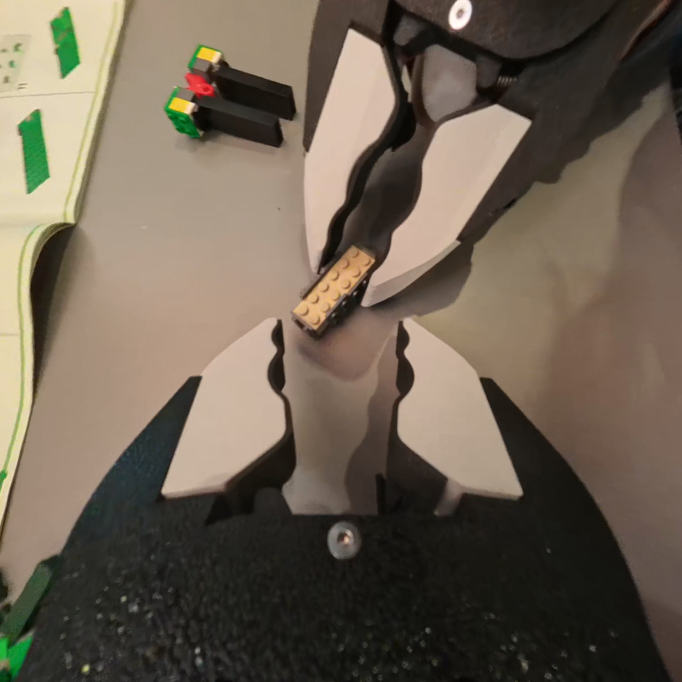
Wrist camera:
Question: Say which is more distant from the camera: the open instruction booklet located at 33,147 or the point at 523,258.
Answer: The open instruction booklet located at 33,147

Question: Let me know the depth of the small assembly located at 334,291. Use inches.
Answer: 5.7 in

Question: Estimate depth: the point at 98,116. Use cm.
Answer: 19.7 cm

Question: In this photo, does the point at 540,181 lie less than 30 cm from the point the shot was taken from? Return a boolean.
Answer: True

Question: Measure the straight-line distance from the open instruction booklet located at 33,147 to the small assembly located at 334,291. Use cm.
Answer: 23.9 cm

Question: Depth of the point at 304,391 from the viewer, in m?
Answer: 0.153 m

